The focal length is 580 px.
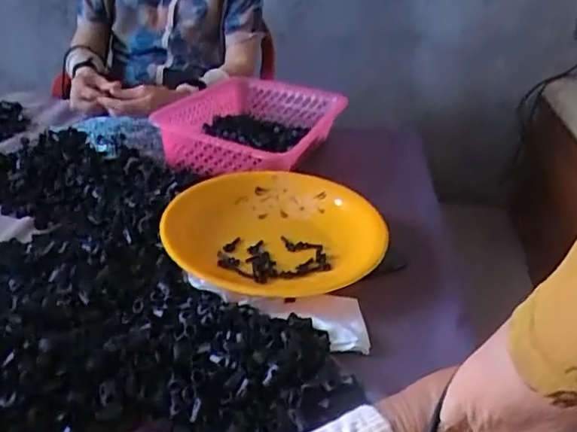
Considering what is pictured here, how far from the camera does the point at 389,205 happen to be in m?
1.679

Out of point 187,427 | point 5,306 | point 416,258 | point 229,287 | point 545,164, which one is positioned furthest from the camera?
point 545,164

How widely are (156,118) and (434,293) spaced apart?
1.463 feet

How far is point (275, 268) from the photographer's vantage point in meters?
0.629

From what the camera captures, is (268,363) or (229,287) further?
(229,287)

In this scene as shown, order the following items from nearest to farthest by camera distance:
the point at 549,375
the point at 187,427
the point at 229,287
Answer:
the point at 549,375, the point at 187,427, the point at 229,287

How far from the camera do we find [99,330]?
47.5 cm

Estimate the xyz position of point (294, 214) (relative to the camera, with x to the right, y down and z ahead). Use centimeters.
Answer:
(0.8, -0.1, 73.3)

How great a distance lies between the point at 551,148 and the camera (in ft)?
5.565

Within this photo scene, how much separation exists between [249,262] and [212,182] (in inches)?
5.29

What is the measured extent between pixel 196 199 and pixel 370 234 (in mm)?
208

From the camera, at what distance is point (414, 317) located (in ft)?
1.954

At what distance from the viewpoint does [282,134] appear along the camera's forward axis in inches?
35.82

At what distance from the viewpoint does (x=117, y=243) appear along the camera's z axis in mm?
631

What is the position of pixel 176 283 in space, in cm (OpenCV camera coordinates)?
(-11.3, 6.8, 58.4)

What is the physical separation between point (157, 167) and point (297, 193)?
195 millimetres

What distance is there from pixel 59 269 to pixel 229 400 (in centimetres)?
20.9

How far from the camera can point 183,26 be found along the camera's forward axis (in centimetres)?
110.8

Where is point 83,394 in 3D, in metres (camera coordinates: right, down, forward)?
(-0.152, 0.133, 0.432)

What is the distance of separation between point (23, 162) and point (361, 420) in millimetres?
594

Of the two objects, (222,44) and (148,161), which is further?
(222,44)

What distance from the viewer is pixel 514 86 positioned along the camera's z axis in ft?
5.614

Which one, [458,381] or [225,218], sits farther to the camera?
[225,218]
